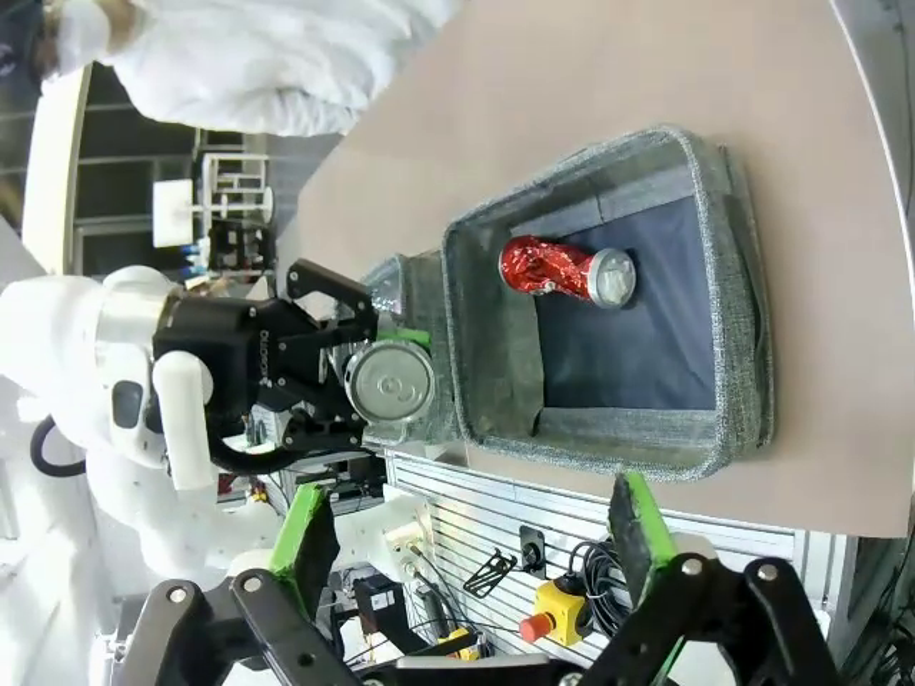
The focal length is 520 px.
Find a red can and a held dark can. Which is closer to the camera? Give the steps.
Red can: at (565, 270), depth ≈ 41.7 cm
Held dark can: at (389, 388), depth ≈ 33.7 cm
Depths: 33.7 < 41.7
Closer to the camera: held dark can
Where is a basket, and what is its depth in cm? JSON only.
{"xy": [732, 286], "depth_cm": 28.3}
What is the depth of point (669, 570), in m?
0.093
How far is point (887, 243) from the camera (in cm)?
23.3
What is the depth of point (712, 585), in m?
0.091
